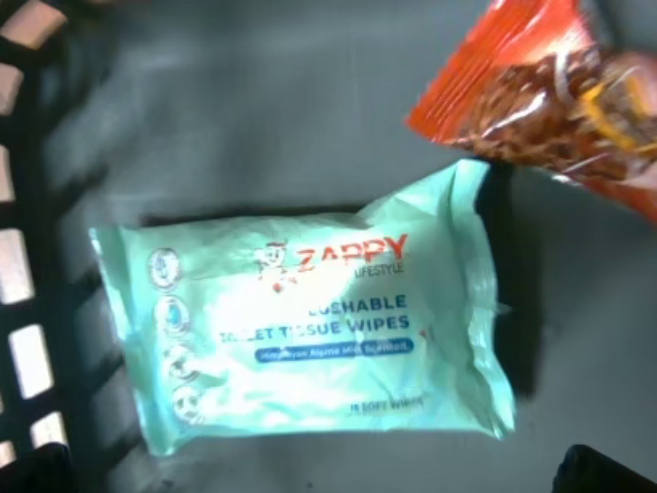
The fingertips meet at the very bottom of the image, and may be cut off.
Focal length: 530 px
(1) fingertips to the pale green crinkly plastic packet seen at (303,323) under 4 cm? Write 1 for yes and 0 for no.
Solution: 0
